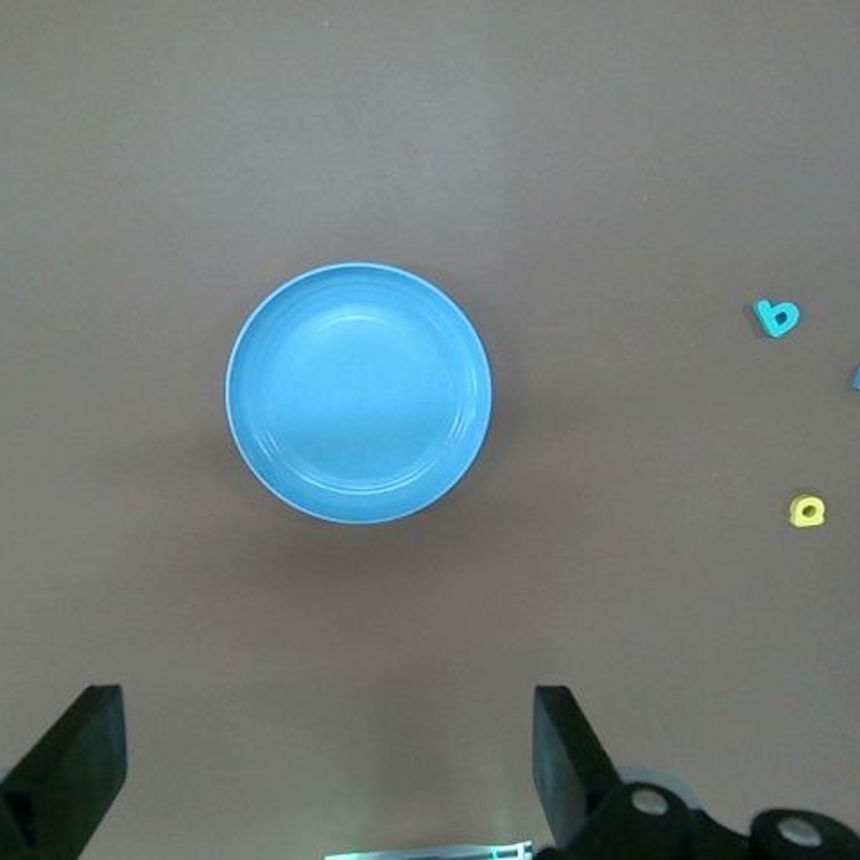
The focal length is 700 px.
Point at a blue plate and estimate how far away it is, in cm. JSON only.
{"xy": [359, 386], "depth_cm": 53.4}
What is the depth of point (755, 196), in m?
0.51
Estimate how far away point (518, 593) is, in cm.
58.1
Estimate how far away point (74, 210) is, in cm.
50.7
